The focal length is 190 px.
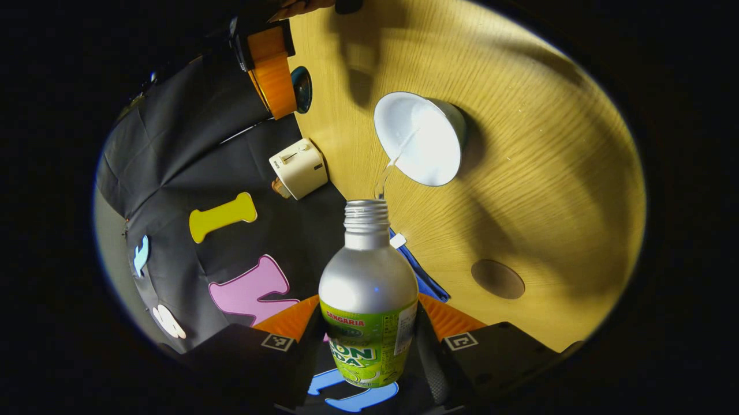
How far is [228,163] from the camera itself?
0.50 meters

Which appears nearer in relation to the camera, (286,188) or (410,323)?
(410,323)

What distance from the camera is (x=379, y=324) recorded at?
82 mm

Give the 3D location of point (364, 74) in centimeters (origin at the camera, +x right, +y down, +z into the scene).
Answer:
(-0.8, -21.0, 18.6)

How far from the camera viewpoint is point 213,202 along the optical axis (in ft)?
1.56

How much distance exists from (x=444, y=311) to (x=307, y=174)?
0.53 meters

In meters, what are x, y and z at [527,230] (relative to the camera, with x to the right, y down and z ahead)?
(0.177, 0.026, 0.150)

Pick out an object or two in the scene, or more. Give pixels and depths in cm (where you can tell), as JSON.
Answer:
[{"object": "round brown coaster", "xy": [498, 279]}, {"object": "dark blue teacup lid", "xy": [301, 89]}, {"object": "water bottle", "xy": [368, 299]}, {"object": "bench", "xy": [548, 173]}, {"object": "white toaster", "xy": [297, 169], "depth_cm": 48.7}]

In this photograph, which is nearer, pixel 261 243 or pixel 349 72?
pixel 349 72

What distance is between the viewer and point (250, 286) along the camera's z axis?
15.00 inches

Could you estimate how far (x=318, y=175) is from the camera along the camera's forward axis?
56.5 cm

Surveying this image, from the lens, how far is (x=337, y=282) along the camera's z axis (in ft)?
0.30

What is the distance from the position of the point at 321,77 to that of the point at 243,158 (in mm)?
453

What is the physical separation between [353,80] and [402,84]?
0.10 metres

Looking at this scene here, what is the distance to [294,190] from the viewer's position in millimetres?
540

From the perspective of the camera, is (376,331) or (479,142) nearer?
(376,331)

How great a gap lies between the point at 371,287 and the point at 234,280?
0.51 meters

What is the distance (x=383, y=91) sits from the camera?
0.19 meters
